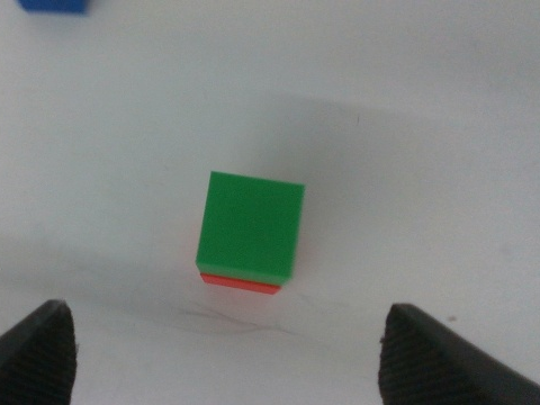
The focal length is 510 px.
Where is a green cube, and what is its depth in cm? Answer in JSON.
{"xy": [252, 212], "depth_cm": 26.8}
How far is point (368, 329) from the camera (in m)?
0.351
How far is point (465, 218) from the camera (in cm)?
36.4
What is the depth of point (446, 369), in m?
0.091
